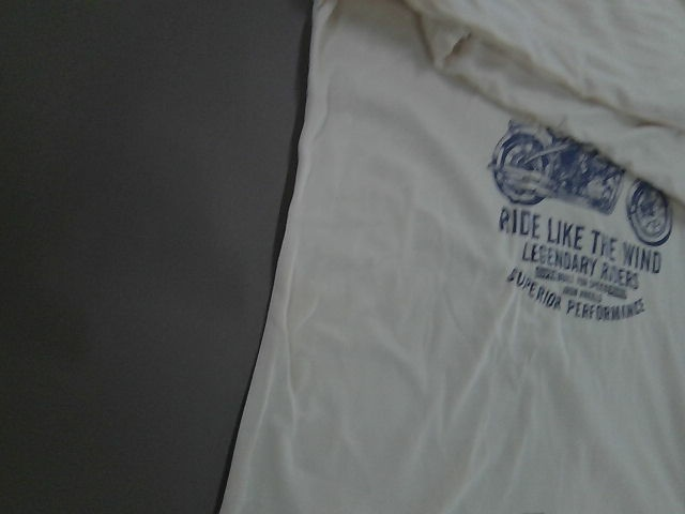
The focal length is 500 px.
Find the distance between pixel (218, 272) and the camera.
9.6 inches from the camera.

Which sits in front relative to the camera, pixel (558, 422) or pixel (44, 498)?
Pixel (44, 498) is closer.

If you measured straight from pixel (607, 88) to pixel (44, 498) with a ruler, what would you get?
About 15.9 inches, straight-line.

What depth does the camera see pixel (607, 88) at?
13.5 inches.

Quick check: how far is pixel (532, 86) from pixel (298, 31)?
Just about 6.2 inches.

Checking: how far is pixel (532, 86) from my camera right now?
12.6 inches or so.

